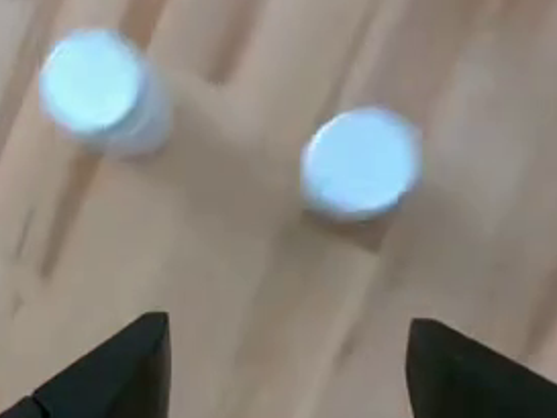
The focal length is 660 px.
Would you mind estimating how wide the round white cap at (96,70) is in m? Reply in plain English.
The breadth of the round white cap at (96,70) is about 0.04 metres.
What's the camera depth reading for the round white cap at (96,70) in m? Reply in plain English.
The round white cap at (96,70) lies at roughly 0.24 metres from the camera.
